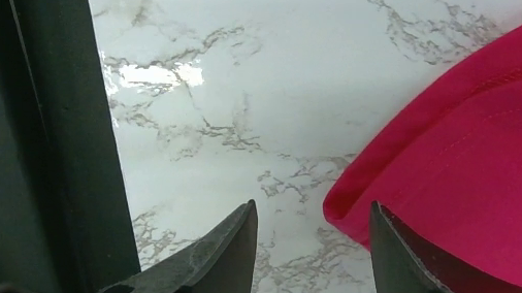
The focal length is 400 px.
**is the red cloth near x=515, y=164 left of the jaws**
no

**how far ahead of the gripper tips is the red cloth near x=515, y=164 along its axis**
That'd be 33 millimeters.

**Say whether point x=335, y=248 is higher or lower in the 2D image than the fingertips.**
In the 2D image, point x=335, y=248 appears lower than the fingertips.

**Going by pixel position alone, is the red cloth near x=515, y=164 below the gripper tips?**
No.

